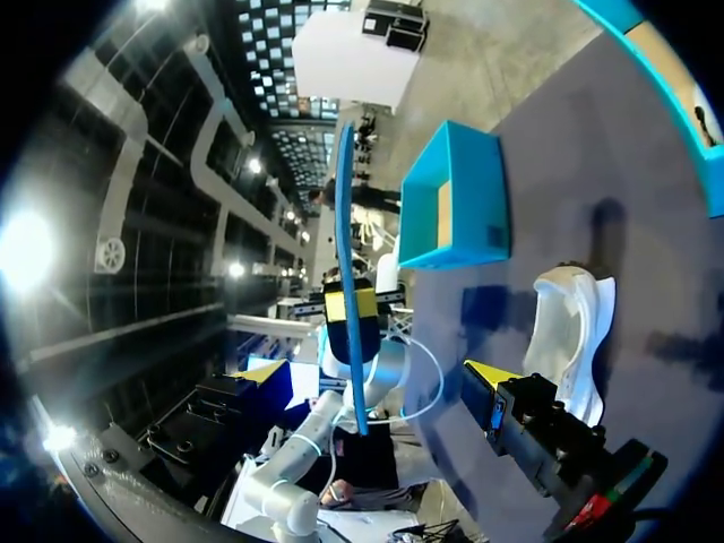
What is the distance between the camera and the shoe at (571,341)? Roughly is fine. Tell me briefly. Depth: 0.2 m.
How far away does the point at (300,274) sit from the point where this was shot? Roughly is fine. Tell me briefly. Estimated at 7.4 m.
Distance, the shoe at (571,341) to the point at (424,101)? Roughly is fine. Tell me briefly. Straight line: 4.3 m.
Estimate how far from the lens the point at (488,315) is. Roughly is fine. Answer in a sentence. The camera is 0.5 m from the point at (488,315).
